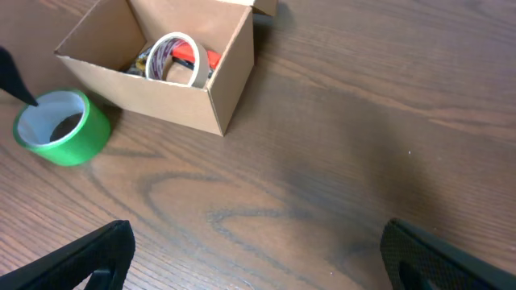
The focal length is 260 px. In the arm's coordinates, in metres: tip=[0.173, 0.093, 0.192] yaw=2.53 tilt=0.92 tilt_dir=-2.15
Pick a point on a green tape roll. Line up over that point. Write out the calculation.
Green tape roll: at (68, 150)
Going straight down, the gripper lands at: (263, 268)
Gap right in the image ≈ -0.233 m
Gap up in the image ≈ 0.126 m
Image right, in the arm's axes = (cos(yaw), sin(yaw)) = (cos(2.53), sin(2.53)) = (-0.819, 0.574)
Image up, in the arm's axes = (-sin(yaw), cos(yaw)) = (-0.574, -0.819)
Move = gap right × image right + gap up × image up = -0.233 × (-0.819, 0.574) + 0.126 × (-0.574, -0.819) = (0.119, -0.237) m
Goal = tip + move = (0.173, 0.093) + (0.119, -0.237) = (0.292, -0.144) m
Length of the move = √(0.119² + (-0.237)²) = 0.265 m
Lined up before moving (within 0.02 m)? 0.265 ≥ 0.02, so no
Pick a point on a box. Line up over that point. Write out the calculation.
Box: at (122, 25)
Going straight down, the gripper lands at: (263, 268)
Gap right in the image ≈ -0.194 m
Gap up in the image ≈ 0.304 m
Image right, in the arm's axes = (cos(yaw), sin(yaw)) = (cos(2.53), sin(2.53)) = (-0.819, 0.574)
Image up, in the arm's axes = (-sin(yaw), cos(yaw)) = (-0.574, -0.819)
Move = gap right × image right + gap up × image up = -0.194 × (-0.819, 0.574) + 0.304 × (-0.574, -0.819) = (-0.016, -0.360) m
Goal = tip + move = (0.173, 0.093) + (-0.016, -0.360) = (0.157, -0.267) m
Length of the move = √((-0.016)² + (-0.360)²) = 0.360 m
Lined up before moving (within 0.02 m)? 0.360 ≥ 0.02, so no
